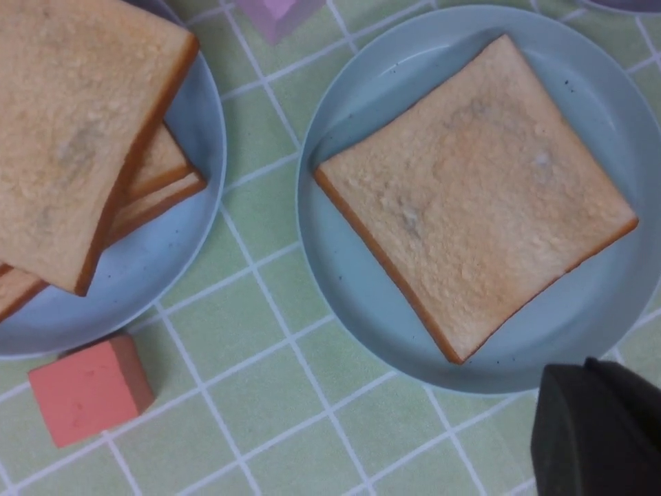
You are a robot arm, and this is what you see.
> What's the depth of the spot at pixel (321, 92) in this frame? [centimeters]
31.2 cm
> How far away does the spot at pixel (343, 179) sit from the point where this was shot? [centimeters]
29.1 cm
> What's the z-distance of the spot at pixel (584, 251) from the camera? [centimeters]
30.1 cm
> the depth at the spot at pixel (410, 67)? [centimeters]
31.4 cm
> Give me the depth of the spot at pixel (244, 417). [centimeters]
29.9 cm
